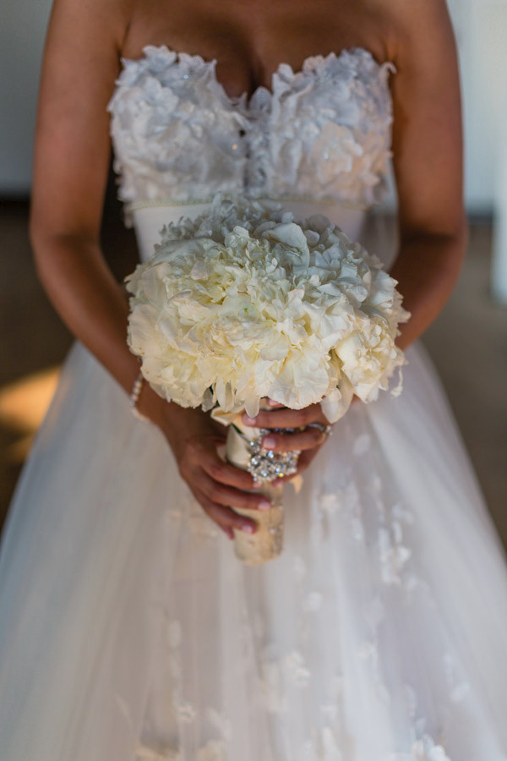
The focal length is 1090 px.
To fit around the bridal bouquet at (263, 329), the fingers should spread 21 cm.
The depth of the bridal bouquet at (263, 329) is 81 cm.
